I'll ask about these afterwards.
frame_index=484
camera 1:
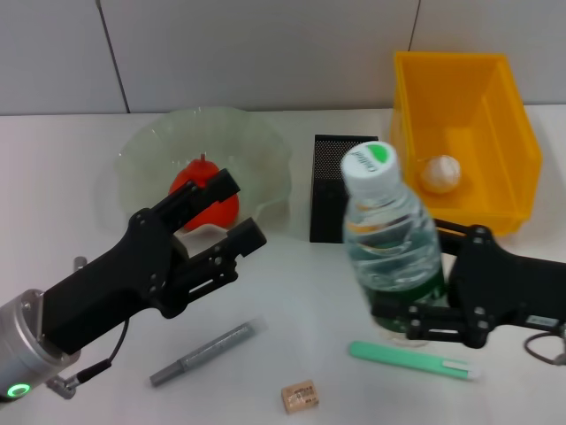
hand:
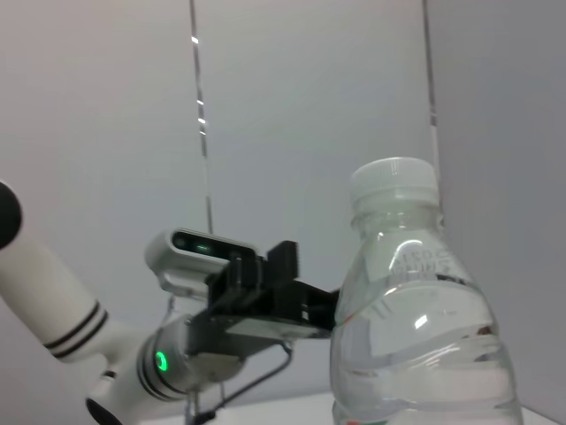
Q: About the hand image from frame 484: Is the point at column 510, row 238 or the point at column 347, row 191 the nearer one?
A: The point at column 510, row 238.
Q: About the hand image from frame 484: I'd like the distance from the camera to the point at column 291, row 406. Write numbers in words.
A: Thirty-three inches.
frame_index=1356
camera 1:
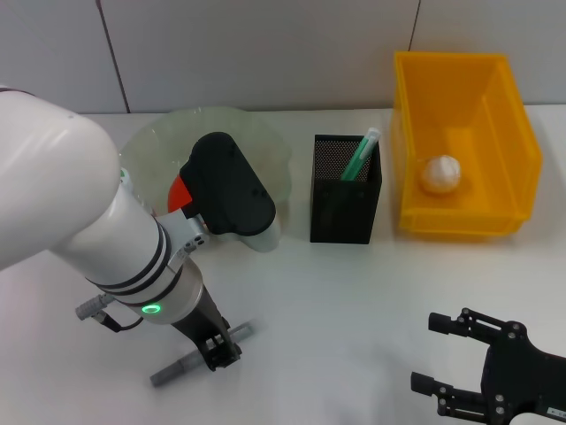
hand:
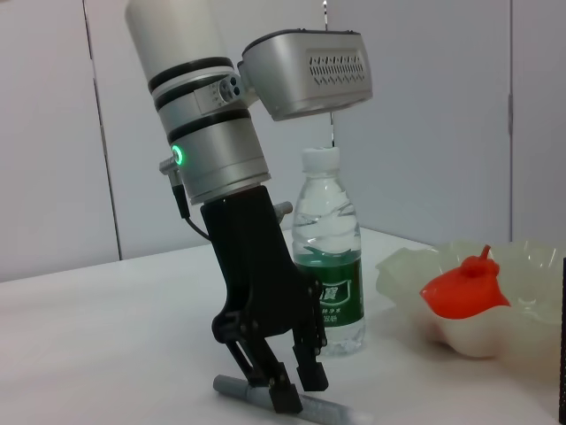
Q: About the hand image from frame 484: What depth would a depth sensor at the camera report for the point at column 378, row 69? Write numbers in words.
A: Thirty-seven inches.
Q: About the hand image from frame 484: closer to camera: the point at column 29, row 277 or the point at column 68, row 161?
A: The point at column 29, row 277.
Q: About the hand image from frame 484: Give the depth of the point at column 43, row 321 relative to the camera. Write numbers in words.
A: Eighteen inches.
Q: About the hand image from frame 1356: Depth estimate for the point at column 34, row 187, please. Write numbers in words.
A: Thirty-two inches.
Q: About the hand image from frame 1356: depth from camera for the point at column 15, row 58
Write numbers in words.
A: Thirty-one inches.
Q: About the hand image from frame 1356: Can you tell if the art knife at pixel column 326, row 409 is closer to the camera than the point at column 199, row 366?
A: Yes.
